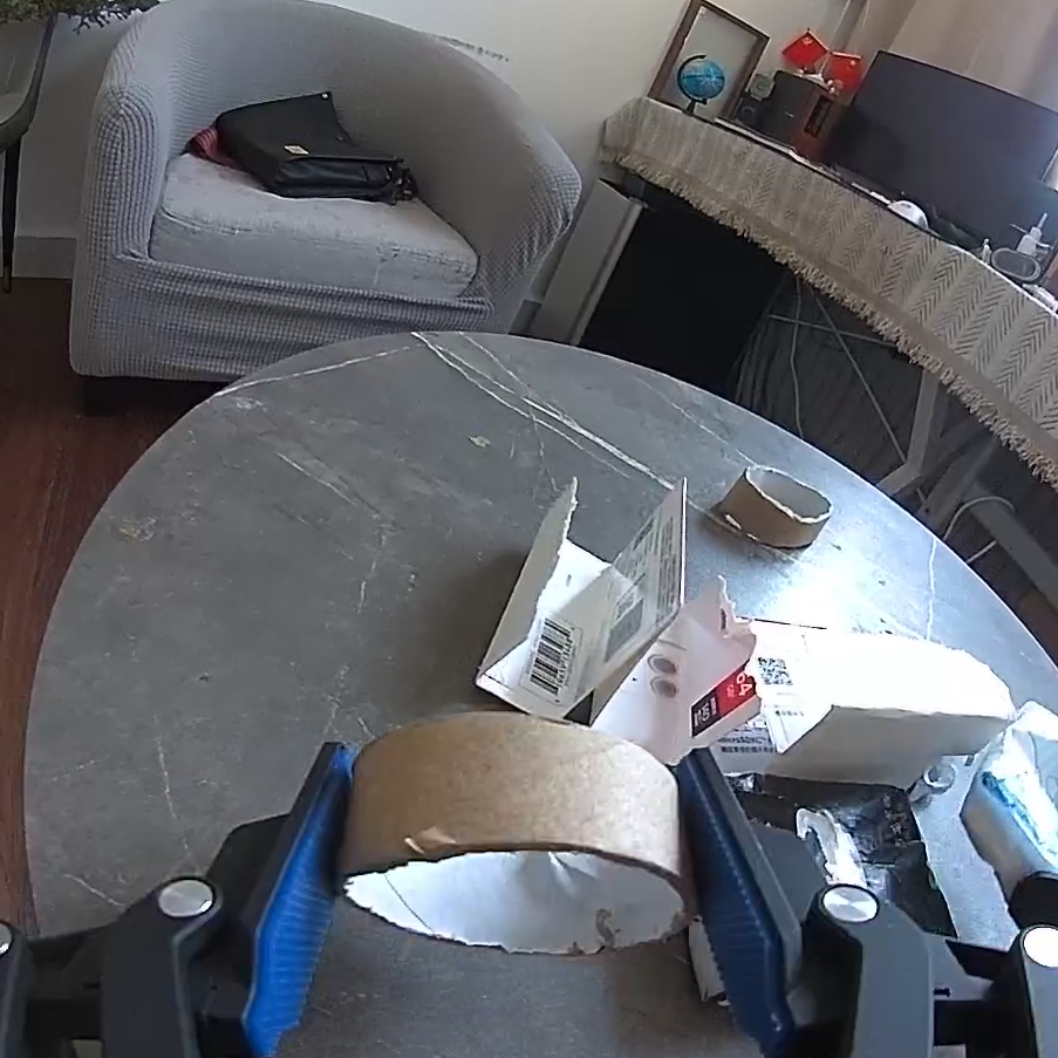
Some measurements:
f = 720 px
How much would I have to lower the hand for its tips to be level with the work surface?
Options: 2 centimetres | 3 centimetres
3 centimetres
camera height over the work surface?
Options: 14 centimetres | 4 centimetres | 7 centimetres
14 centimetres
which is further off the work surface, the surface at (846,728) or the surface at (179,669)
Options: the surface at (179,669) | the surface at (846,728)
the surface at (846,728)
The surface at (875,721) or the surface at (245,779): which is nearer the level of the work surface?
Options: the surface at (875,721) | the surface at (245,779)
the surface at (245,779)
